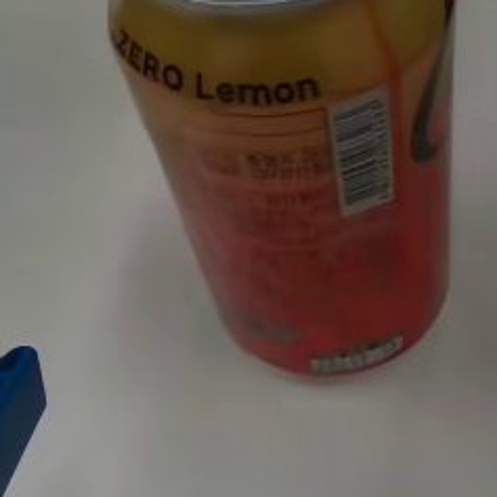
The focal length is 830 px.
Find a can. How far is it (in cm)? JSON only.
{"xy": [290, 49], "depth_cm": 13.3}
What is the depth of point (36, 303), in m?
0.242
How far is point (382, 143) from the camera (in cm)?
15.1
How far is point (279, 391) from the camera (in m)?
0.217
